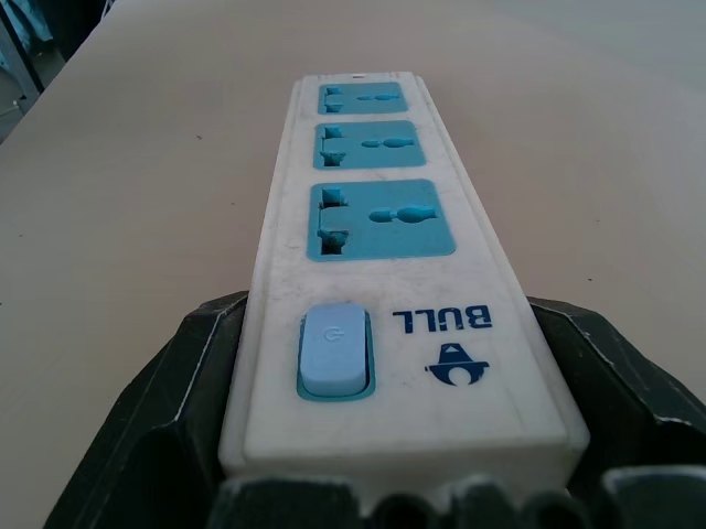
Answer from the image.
Query: Quick check: the light blue switch wider than 30 millimeters?
Result: Nope.
Query: Between the light blue switch @ (332, 360) and the power strip @ (398, 371), how far is it in mm? A rough figure will do.
Result: 11 millimeters.
